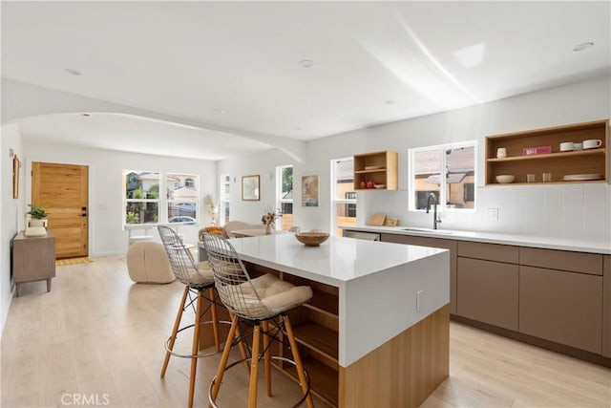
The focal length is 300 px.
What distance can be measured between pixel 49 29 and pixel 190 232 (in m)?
6.74

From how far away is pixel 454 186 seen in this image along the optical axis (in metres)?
3.77

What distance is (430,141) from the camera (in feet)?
12.9

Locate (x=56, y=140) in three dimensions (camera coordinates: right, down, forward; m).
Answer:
(-4.86, -1.23, 5.89)

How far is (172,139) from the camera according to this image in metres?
5.74

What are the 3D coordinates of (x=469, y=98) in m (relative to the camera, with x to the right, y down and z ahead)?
(1.80, -1.15, 3.31)

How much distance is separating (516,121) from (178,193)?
7.54 metres

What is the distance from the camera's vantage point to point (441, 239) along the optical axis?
125 inches

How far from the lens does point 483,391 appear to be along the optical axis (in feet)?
6.59

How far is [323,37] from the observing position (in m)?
2.12

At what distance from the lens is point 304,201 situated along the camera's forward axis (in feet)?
19.2

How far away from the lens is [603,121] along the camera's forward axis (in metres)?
2.53

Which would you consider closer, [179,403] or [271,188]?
[179,403]

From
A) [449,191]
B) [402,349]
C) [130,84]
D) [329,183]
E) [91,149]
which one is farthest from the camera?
[91,149]

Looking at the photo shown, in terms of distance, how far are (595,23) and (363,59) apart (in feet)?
4.86

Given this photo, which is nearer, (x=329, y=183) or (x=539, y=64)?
(x=539, y=64)

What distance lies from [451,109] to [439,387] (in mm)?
3047

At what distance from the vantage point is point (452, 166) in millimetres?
3799

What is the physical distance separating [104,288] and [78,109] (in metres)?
2.51

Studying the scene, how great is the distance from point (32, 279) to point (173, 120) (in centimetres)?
278

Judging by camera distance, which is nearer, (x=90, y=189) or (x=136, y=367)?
(x=136, y=367)

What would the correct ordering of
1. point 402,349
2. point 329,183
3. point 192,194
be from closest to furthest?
1. point 402,349
2. point 329,183
3. point 192,194

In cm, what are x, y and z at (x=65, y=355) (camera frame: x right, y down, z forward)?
(-193, 122, 242)
